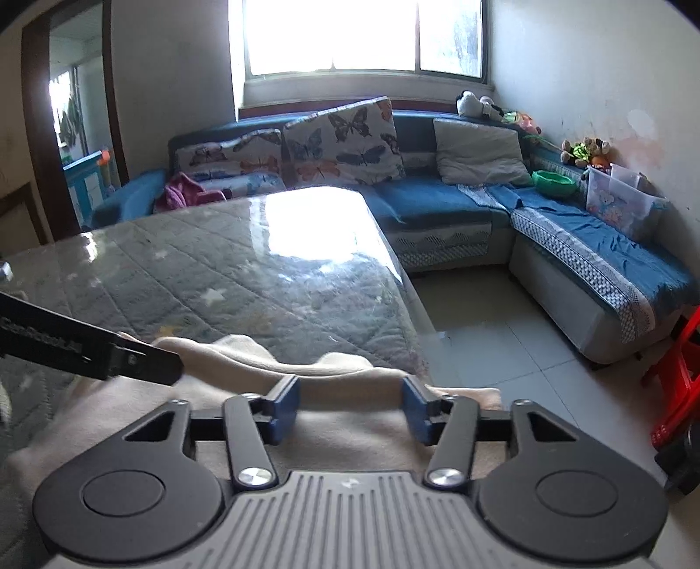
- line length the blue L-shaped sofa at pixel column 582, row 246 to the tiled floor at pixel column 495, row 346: 0.55 m.
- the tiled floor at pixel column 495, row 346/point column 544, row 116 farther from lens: Point column 544, row 116.
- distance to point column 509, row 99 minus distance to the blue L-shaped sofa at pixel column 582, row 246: 1.03 m.
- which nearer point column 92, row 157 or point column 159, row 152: Point column 159, row 152.
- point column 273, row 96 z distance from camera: 2.06 m.
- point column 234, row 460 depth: 0.06 m.
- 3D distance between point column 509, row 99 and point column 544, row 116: 0.46 m.
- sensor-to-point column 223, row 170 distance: 1.51 m.
